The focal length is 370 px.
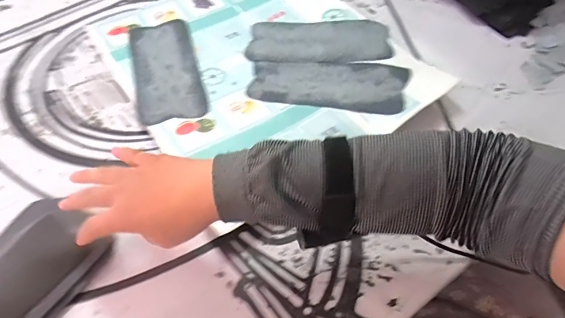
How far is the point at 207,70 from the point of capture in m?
0.59

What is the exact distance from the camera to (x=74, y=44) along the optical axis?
632 mm

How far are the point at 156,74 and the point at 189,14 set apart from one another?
6.61 inches

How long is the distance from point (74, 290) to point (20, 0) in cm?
60.1

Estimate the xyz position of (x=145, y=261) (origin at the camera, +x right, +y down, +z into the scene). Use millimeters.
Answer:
(-151, 113, 416)

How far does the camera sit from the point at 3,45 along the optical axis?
25.47 inches

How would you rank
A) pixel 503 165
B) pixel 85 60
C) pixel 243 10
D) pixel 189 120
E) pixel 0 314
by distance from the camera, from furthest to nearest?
pixel 243 10 → pixel 85 60 → pixel 189 120 → pixel 0 314 → pixel 503 165

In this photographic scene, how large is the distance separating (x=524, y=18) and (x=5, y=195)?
32.64 inches

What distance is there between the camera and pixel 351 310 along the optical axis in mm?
378

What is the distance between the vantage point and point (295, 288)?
39.2 cm

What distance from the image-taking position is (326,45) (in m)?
0.61

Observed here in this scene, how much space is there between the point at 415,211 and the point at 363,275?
0.436ft

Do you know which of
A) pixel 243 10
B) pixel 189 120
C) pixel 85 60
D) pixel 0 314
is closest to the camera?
pixel 0 314

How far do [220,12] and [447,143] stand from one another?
1.727 feet

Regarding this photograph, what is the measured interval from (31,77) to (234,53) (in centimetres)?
30.9

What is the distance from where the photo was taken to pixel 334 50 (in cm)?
61.0

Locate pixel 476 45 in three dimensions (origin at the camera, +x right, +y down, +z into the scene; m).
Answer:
(0.320, -0.187, 0.607)

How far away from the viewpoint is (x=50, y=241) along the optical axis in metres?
0.41

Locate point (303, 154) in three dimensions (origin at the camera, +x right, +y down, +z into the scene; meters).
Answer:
(0.018, -0.004, 0.313)

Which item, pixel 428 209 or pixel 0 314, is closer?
pixel 428 209

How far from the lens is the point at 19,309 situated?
1.240 ft

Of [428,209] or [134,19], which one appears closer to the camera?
[428,209]

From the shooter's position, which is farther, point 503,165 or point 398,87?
point 398,87
